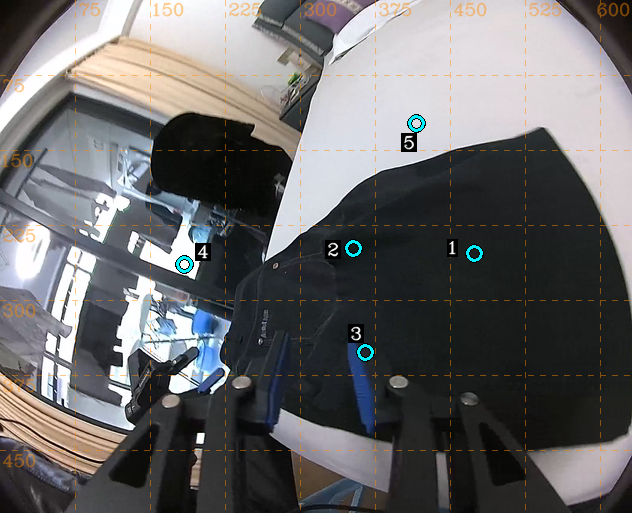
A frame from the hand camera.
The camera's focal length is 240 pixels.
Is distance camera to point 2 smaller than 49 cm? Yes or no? Yes.
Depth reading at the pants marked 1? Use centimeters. 13.3
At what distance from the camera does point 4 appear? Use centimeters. 219.0
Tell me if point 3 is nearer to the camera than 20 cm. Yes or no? Yes.
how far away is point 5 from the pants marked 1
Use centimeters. 20.2
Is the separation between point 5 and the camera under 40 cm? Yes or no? Yes.
